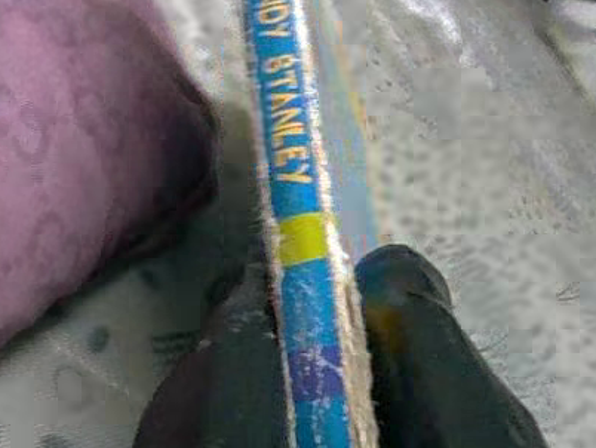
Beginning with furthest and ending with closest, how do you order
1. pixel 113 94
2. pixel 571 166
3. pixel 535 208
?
pixel 571 166, pixel 535 208, pixel 113 94

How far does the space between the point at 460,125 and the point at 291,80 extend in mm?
314

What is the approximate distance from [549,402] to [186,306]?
170 millimetres

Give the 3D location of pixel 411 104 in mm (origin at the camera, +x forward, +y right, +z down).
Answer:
(347, 63, -67)

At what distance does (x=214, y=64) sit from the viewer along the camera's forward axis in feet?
0.795

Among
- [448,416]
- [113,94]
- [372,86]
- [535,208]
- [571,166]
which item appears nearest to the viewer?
[448,416]

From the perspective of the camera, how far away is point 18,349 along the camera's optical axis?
143 millimetres

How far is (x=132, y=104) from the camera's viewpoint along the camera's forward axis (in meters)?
0.154

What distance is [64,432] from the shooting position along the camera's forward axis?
0.141m

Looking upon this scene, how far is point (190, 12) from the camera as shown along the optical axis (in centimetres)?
25.1

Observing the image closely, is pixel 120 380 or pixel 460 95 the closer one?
pixel 120 380

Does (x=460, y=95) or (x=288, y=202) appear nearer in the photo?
(x=288, y=202)

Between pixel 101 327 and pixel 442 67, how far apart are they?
1.065ft

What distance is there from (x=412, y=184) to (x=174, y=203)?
14.4 centimetres

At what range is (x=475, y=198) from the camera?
33.0 centimetres

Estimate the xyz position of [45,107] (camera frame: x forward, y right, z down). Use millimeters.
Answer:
(128, -54, -25)

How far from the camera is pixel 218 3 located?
10.55 inches

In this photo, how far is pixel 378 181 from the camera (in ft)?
0.902

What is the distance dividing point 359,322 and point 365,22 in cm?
33.2

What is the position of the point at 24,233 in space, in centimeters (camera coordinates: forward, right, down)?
(12.0, -5.5, 0.2)

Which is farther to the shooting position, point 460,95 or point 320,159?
point 460,95

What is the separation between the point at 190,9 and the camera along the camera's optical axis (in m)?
0.252
